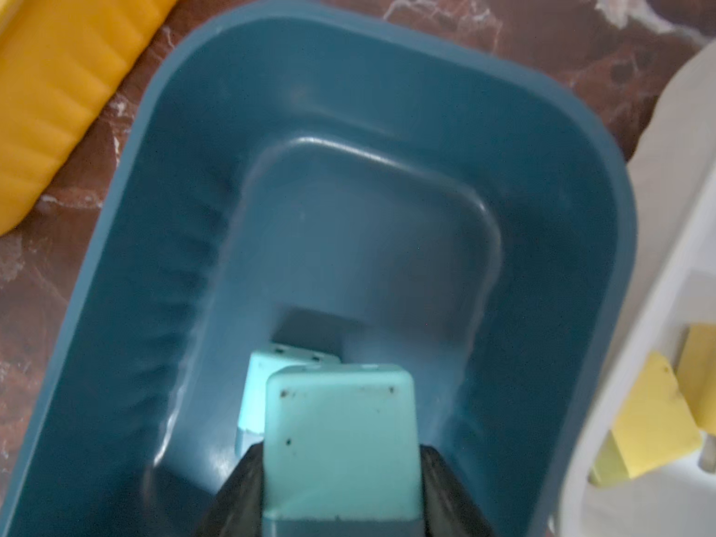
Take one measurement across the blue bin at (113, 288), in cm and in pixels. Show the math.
True size ≈ 16.6 cm
Opposite edges: (86, 255), (584, 418)
Size in the image = √((584 - 86)² + (418 - 255)²) = 524 px
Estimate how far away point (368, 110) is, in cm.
13.4
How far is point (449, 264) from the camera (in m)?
0.156
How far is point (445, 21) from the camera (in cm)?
16.5
